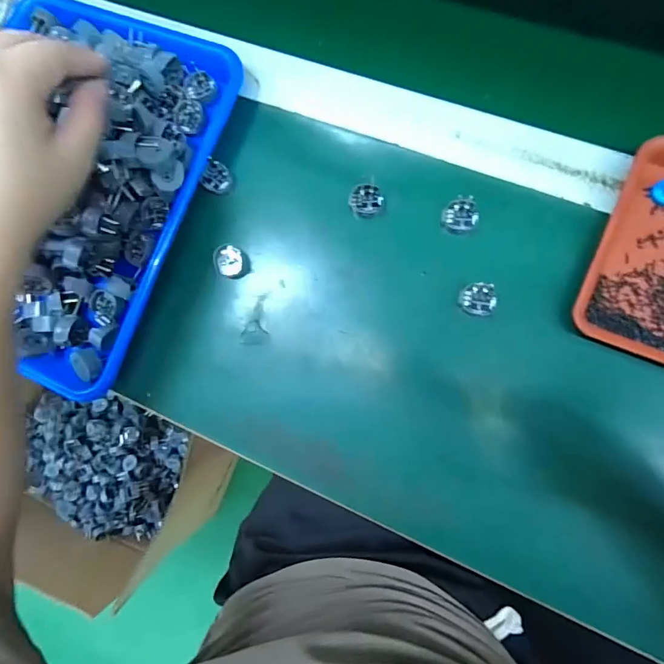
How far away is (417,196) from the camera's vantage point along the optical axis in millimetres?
354

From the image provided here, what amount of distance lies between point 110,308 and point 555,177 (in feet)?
1.287

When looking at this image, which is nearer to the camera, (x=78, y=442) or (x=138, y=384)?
(x=138, y=384)

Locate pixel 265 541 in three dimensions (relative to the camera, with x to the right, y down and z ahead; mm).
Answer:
(-73, 229, 461)

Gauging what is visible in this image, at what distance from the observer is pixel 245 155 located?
0.383m

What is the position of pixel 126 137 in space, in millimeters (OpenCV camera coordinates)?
(-165, -156, 337)

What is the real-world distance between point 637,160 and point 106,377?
1.479ft

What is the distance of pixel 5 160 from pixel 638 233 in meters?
0.424

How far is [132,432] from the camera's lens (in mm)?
798

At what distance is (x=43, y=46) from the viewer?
237 mm

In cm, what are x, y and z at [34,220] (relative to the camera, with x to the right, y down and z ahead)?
(-18.4, -6.9, 26.0)

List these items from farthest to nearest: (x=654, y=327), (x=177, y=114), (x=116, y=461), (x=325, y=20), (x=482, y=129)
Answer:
(x=116, y=461)
(x=325, y=20)
(x=177, y=114)
(x=482, y=129)
(x=654, y=327)

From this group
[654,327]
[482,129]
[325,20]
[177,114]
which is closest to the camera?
[654,327]

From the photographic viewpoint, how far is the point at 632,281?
32.0cm

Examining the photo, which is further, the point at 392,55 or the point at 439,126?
the point at 392,55

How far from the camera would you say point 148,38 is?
0.377 m

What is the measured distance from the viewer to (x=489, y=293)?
33.2 centimetres

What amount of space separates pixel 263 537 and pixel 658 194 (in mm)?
482

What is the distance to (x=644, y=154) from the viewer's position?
0.311 m

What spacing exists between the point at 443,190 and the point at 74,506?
92.1 cm

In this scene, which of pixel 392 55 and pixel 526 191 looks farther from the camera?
pixel 392 55

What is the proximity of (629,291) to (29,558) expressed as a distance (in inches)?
51.69

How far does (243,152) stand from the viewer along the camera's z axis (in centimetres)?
38.2
